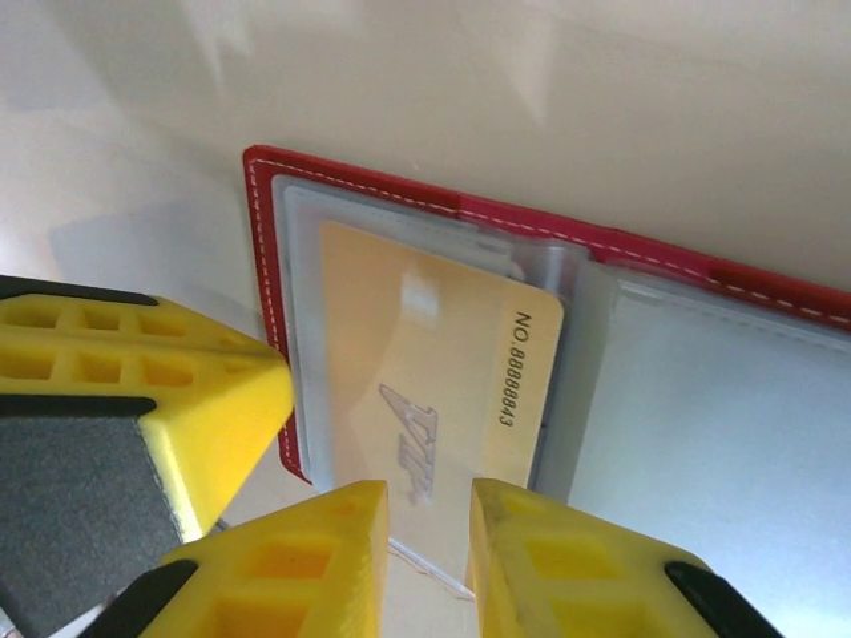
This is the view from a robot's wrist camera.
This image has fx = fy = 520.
range to the tan-gold credit card seen at column 439, row 386: 11cm.
wrist image vertical delta from the tool axis to the tan-gold credit card seen at column 439, row 386: 1cm up.
